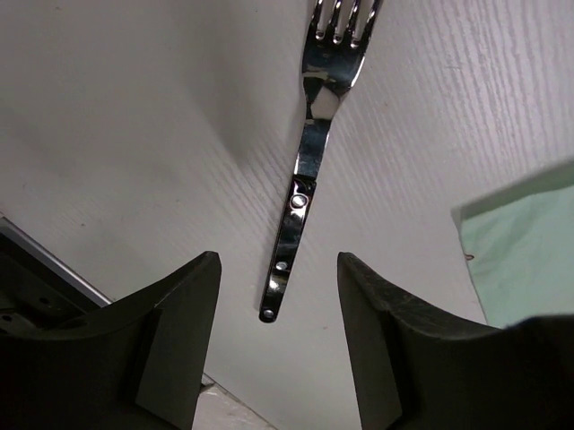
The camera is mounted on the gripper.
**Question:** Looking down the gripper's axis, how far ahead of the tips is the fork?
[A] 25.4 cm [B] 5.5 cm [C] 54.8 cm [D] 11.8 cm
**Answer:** [B]

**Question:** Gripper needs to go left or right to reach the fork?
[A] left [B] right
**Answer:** [B]

